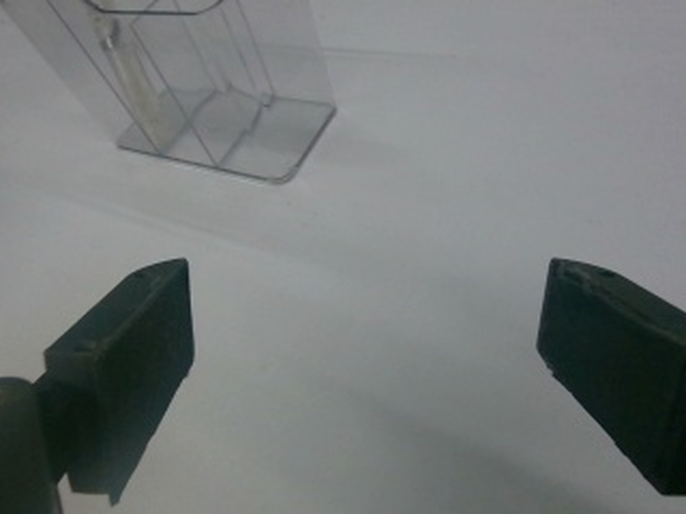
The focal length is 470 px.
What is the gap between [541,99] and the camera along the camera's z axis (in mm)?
215

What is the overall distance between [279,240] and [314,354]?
2.27 inches

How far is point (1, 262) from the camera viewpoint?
0.791ft

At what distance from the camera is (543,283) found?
0.166m

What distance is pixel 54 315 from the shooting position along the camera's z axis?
0.209 metres

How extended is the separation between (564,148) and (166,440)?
193 mm

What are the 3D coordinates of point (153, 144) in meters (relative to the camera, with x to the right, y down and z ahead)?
(-0.101, -0.060, 0.242)

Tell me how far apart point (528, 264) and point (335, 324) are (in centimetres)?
7.4

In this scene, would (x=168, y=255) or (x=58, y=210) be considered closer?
(x=168, y=255)

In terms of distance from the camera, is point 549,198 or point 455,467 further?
point 549,198

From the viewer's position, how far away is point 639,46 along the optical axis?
220 mm

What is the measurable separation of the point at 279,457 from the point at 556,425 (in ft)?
0.283

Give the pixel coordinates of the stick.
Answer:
(127, 69)

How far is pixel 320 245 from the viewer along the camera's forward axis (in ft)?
0.650

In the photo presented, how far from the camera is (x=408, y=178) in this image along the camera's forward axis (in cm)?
20.7

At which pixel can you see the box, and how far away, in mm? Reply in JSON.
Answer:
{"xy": [213, 73], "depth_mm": 214}

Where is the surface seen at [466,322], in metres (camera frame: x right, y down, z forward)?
(0.043, 0.023, 0.164)

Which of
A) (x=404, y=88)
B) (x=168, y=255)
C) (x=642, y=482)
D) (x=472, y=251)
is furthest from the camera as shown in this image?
(x=404, y=88)

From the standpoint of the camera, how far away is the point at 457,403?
149 millimetres
